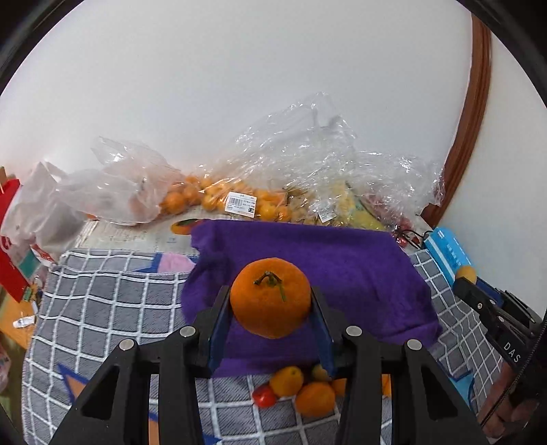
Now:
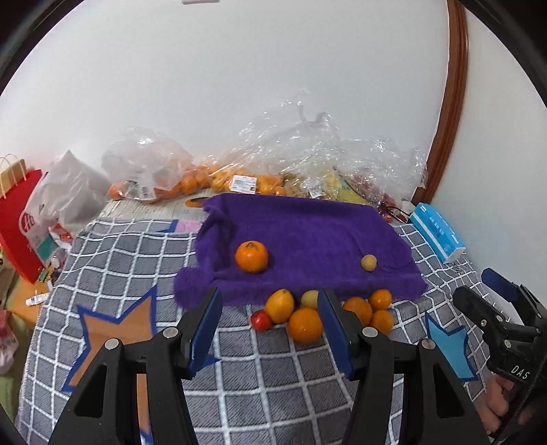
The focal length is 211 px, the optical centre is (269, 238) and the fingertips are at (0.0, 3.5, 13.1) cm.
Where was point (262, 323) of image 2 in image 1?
[266, 402]
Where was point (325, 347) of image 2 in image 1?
[334, 416]
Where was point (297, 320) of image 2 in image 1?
[306, 395]
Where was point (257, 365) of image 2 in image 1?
[261, 443]
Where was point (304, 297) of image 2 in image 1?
[315, 370]
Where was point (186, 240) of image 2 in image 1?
[172, 285]
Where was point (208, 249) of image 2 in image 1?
[197, 302]
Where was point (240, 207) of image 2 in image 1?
[237, 238]
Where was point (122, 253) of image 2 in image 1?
[98, 301]
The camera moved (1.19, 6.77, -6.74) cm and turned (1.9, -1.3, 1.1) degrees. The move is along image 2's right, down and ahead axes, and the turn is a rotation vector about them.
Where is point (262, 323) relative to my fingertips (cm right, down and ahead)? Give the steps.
In image 1: (266, 402)
Lens distortion: too large to triangulate
Depth by eye ≈ 21.7 cm
Right of the camera ≈ -0.8 cm
Down from the camera ≈ 9.3 cm
From the fingertips = (right, down, depth) - fingertips = (-0.8, 9.3, 21.7) - (0.0, 3.5, 13.1) = (-0.8, 5.8, 8.6) cm
Would closing now pinch that exact spot? no
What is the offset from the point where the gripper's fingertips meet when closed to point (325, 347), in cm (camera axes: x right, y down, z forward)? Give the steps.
In image 1: (334, 416)
Lens distortion: too large to triangulate
Depth by eye ≈ 21.4 cm
Right of the camera ≈ 6.4 cm
Down from the camera ≈ 12.6 cm
From the fingertips = (right, down, depth) - fingertips = (6.4, 12.6, 21.4) - (0.0, 3.5, 13.1) = (6.4, 9.1, 8.3) cm
Would closing now pinch that exact spot? no
